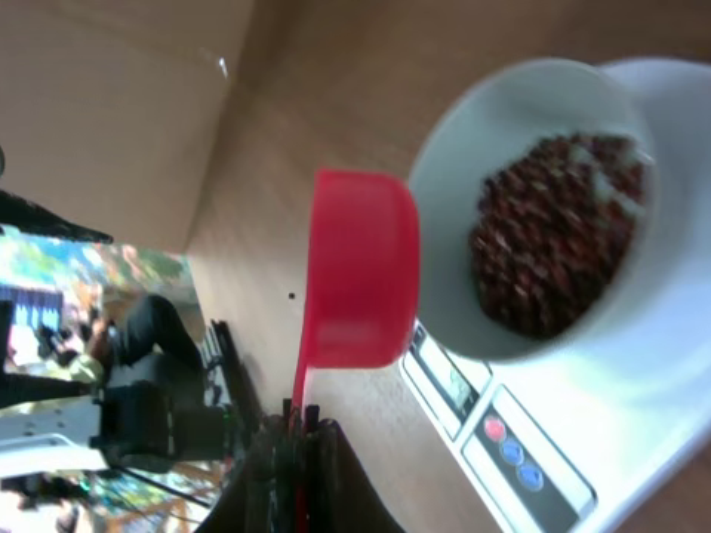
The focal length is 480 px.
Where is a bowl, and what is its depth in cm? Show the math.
Position in the image: (548, 96)
Edge pixels: (525, 63), (545, 351)
Apparent span = sqrt((545 - 525)^2 + (351 - 63)^2) = 289 px
True span ≈ 11.9 cm
Depth = focal length * true span / apparent span = 480 * 11.9 / 289 = 19.8 cm
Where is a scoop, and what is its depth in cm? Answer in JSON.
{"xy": [354, 268], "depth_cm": 10.3}
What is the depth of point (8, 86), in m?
0.803
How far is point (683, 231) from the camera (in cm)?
17.0
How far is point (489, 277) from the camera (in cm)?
23.1
